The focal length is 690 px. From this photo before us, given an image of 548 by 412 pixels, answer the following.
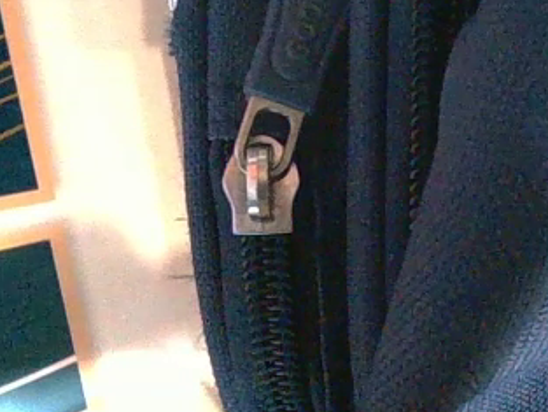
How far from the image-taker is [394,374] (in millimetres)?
77

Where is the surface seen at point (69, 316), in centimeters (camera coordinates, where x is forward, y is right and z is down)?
(62.2, -17.3, 9.5)

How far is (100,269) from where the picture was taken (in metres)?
0.628

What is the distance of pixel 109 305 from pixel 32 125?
0.550 ft

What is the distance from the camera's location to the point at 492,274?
75mm

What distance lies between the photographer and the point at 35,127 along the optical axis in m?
0.588

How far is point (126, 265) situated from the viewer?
0.638m

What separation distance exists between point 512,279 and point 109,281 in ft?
1.923

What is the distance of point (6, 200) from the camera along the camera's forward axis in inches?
23.08

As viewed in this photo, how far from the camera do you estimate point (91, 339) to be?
2.076ft

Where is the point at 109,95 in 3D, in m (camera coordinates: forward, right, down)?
(0.609, -0.137, -0.093)

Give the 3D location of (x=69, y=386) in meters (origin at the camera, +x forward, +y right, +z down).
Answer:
(0.630, -0.175, 0.157)

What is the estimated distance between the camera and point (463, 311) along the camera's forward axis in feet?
0.246

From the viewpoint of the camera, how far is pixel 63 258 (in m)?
0.613

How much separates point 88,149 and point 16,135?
0.183 ft
